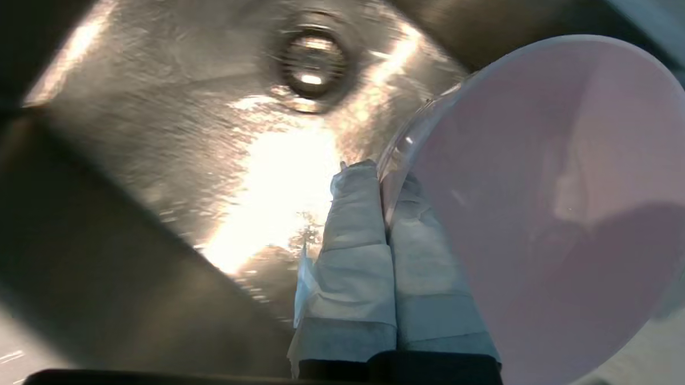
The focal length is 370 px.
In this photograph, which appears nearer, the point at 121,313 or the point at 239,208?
the point at 121,313

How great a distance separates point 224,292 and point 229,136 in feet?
0.62

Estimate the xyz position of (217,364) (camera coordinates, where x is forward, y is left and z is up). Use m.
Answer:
(0.351, 0.120, -0.165)

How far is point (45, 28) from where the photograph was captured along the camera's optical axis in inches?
15.81

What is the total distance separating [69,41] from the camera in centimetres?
42.9

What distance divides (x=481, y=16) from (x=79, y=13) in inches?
17.17

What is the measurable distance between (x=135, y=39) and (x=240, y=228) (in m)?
0.26

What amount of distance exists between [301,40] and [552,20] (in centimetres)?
27.5

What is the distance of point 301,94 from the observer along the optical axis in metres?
0.45

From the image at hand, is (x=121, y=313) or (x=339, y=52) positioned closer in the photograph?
(x=121, y=313)

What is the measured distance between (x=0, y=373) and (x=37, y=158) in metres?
0.27

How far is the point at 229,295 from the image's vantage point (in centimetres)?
44.4

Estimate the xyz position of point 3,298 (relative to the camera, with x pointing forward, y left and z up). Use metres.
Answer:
(0.257, 0.238, -0.074)

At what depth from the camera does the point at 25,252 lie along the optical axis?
1.022 ft

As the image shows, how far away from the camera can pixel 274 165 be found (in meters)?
0.46

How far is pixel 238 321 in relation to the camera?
16.46 inches

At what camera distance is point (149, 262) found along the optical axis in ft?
1.33

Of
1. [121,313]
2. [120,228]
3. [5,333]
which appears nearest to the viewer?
[5,333]

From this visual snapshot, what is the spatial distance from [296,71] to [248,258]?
0.776ft

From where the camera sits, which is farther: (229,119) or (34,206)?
(229,119)

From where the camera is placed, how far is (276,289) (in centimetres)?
45.8

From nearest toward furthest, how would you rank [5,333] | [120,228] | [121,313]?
[5,333], [121,313], [120,228]

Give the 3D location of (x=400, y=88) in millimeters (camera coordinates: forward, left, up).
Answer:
(442, -69, 124)
